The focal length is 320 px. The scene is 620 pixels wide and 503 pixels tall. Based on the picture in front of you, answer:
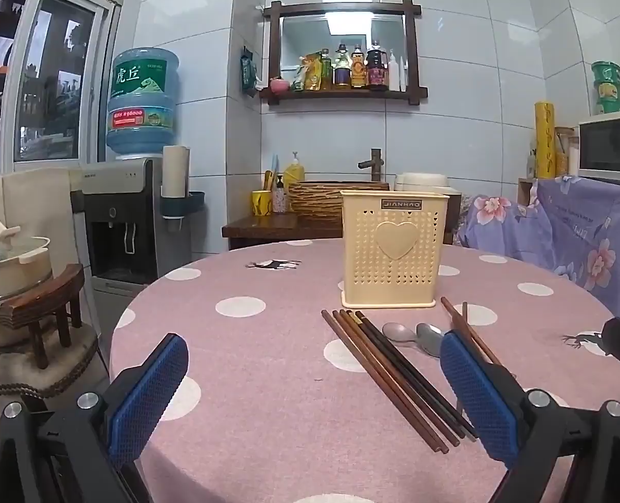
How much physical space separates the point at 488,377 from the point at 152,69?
115.5 cm

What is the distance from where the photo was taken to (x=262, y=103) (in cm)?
139.2

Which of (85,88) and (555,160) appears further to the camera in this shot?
(555,160)

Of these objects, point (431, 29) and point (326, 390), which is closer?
point (326, 390)

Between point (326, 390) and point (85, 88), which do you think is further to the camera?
point (85, 88)

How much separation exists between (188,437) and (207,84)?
1.167 metres

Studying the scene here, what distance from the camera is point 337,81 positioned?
48.79 inches

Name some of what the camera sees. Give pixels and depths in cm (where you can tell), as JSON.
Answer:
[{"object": "water dispenser", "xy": [128, 218]}, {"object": "round pink polka-dot table", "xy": [262, 439], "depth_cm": 19.5}, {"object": "cream perforated utensil holder", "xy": [393, 249], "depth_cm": 39.4}, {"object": "stool", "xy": [39, 361]}]

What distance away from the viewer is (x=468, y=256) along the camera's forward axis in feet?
2.190

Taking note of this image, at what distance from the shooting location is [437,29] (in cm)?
116.1

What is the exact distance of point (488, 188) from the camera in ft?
4.334

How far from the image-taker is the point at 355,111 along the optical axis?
52.75 inches

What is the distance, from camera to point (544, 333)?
0.303 m

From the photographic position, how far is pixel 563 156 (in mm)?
990

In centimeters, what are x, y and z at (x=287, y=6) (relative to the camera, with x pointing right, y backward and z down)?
(-11.7, -121.1, -121.6)

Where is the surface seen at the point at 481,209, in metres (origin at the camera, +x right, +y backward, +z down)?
(0.581, -0.945, -0.141)

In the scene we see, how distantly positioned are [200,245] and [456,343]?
118.4 centimetres

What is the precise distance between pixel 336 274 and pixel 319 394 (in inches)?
12.94
